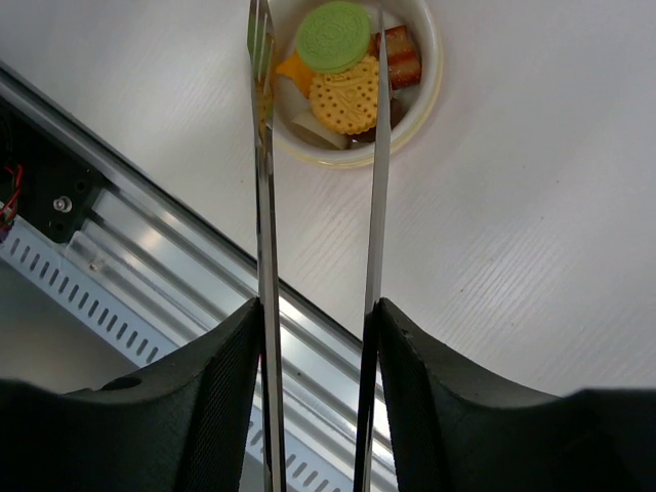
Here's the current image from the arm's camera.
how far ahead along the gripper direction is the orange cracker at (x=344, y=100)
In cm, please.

13.7 centimeters.

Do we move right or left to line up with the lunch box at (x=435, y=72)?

Right.

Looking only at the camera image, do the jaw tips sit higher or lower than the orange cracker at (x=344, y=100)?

Lower.

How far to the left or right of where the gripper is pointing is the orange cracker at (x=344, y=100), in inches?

Right 0.6 inches.

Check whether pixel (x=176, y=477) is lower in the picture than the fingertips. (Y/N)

Y.

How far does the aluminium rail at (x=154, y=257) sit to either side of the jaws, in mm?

Left 135 millimeters.

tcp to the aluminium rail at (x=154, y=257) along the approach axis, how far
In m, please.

0.120 meters.

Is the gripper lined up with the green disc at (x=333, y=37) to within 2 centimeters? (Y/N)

N.

